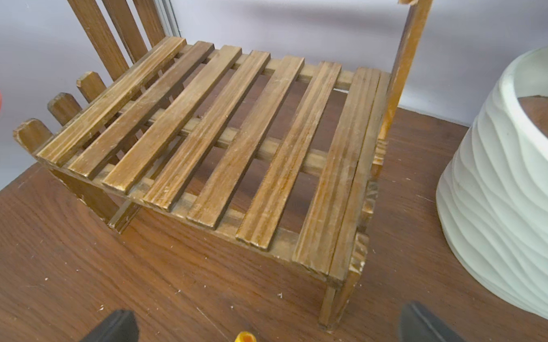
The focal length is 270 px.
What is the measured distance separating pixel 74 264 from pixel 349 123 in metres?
0.377

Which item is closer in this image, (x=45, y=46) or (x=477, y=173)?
(x=477, y=173)

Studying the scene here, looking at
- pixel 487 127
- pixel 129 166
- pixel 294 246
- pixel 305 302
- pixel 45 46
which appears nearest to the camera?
pixel 294 246

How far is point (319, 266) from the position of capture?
168 millimetres

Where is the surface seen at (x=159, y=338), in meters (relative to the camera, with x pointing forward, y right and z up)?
(0.289, -0.124, -0.169)

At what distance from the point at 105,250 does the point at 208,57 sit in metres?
0.273

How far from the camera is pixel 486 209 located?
25.2 centimetres

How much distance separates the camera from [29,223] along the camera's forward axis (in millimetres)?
383

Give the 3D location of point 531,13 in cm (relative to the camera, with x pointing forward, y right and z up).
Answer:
(33.4, 29.7, 17.1)

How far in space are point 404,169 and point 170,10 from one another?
600 millimetres

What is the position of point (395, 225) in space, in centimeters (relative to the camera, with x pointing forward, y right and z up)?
(34.5, 14.7, -6.2)

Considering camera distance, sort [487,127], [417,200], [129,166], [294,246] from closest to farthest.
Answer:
[294,246] → [129,166] → [487,127] → [417,200]

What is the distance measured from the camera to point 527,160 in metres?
0.204

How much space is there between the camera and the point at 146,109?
26.4 centimetres

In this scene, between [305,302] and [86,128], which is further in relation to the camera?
[305,302]

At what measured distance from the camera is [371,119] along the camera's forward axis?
23.6cm

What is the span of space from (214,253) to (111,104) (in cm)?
20.0

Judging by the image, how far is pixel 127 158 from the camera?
22.6cm

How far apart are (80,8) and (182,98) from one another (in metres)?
0.129

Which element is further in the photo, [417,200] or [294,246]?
[417,200]

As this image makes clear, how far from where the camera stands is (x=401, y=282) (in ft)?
1.007

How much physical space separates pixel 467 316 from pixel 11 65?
2.263 feet

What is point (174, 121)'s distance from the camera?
25.1cm
